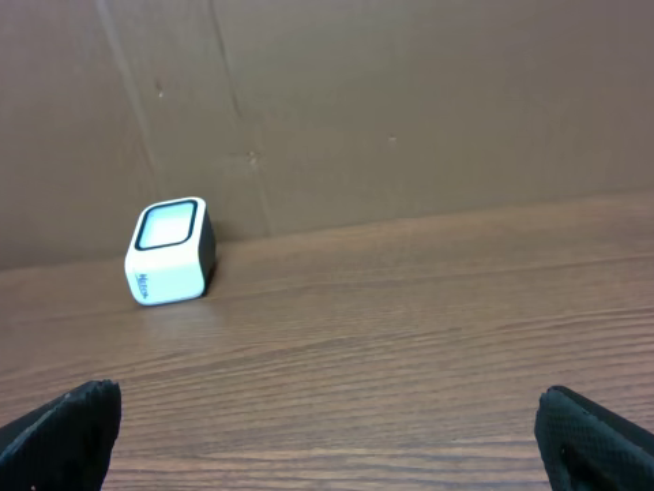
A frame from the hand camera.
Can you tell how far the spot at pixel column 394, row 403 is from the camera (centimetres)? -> 33.0 centimetres
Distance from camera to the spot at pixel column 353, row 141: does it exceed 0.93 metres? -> no
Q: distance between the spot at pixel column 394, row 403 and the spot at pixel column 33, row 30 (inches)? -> 24.7 inches
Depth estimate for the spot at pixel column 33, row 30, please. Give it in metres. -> 0.563 metres
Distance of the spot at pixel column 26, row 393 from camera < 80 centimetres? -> yes
